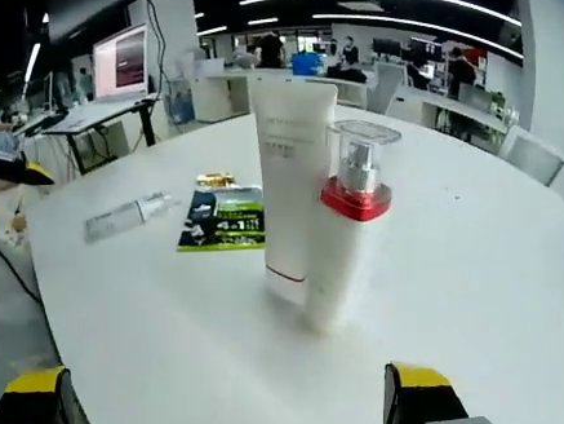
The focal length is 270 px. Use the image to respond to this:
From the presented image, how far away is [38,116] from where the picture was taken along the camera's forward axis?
1.034 m

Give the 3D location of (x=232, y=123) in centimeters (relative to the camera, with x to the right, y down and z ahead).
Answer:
(-14.6, -28.5, 83.4)

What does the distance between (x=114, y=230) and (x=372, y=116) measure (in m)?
0.970

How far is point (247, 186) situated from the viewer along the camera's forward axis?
442mm

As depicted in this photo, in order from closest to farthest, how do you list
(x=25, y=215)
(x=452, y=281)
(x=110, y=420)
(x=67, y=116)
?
(x=110, y=420), (x=452, y=281), (x=25, y=215), (x=67, y=116)

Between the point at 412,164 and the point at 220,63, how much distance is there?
3.658 m

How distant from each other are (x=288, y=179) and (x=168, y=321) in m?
0.168

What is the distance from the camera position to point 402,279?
278mm

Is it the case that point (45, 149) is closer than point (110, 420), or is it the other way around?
point (110, 420)

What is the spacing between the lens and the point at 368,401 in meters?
0.167

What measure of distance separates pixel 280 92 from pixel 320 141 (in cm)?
4.1

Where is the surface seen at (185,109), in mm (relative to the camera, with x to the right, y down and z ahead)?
(-1394, -1614, 3798)

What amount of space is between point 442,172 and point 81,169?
1859mm

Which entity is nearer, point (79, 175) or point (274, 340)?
point (274, 340)

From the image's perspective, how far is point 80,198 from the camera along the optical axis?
44.4 centimetres

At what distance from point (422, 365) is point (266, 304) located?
0.160m

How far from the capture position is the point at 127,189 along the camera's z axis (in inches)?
18.09

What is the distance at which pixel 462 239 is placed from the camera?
345 millimetres

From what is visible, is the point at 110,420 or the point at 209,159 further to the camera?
the point at 209,159

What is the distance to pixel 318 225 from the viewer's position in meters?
0.181

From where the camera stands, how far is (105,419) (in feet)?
0.429

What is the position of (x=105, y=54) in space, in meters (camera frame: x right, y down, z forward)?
(-0.561, -0.579, 0.688)

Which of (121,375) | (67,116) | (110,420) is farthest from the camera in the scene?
(67,116)
